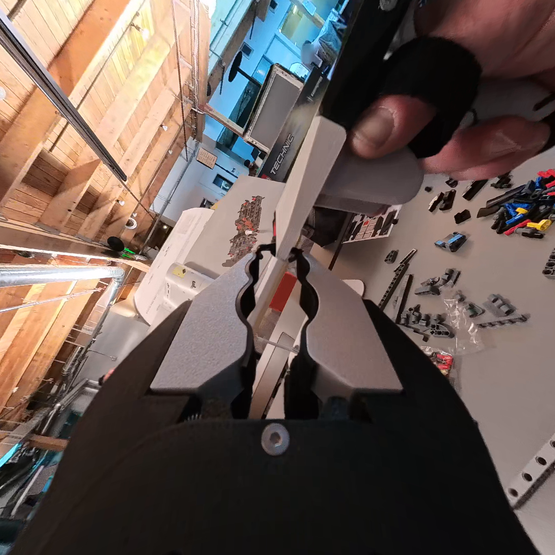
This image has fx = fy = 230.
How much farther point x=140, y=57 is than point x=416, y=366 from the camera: 12.9 ft.
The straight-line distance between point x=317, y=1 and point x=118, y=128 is 16.2 ft.
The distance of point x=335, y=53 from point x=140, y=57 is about 10.8 ft.
